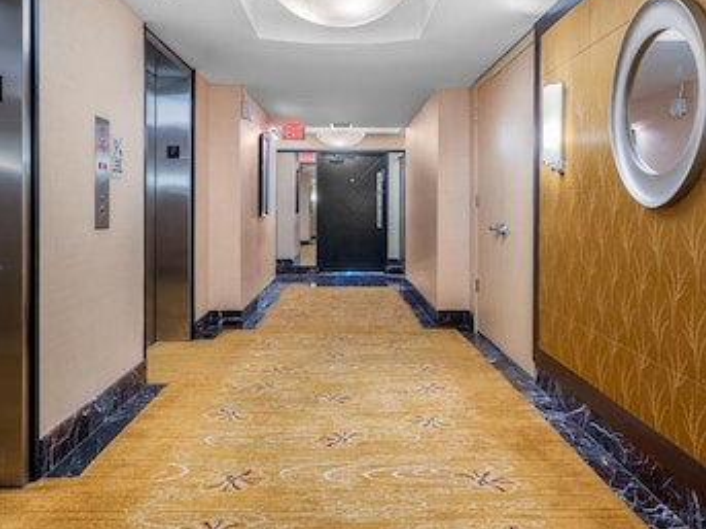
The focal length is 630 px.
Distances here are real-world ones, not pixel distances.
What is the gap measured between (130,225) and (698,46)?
3.43 meters

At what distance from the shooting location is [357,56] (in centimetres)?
529

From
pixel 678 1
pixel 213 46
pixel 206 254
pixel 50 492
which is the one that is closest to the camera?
pixel 678 1

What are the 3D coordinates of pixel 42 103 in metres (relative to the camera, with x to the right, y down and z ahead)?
(-1.46, -0.76, 2.87)

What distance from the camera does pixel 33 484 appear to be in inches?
117

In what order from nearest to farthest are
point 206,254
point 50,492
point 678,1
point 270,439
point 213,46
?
point 678,1, point 50,492, point 270,439, point 213,46, point 206,254

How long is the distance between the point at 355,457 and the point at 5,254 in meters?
1.95

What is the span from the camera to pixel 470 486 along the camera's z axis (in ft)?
9.72

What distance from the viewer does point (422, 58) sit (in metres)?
5.35

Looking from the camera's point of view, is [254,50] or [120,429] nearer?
[120,429]

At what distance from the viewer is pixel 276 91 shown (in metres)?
6.96

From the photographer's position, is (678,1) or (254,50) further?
(254,50)

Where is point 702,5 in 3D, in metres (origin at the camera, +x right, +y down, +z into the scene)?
(1.36, -1.01, 2.38)

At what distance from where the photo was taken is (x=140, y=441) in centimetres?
353

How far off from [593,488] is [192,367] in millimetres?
3206

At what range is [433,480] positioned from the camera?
3.02m

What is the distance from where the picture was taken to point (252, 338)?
6202 millimetres

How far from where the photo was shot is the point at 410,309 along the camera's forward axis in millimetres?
8048

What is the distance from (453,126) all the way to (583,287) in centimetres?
357

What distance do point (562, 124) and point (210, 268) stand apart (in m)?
4.11

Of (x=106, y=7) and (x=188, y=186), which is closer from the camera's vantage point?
(x=106, y=7)

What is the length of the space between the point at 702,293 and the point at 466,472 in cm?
137

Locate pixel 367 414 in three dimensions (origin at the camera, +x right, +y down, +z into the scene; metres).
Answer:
(0.09, 0.92, 3.97)
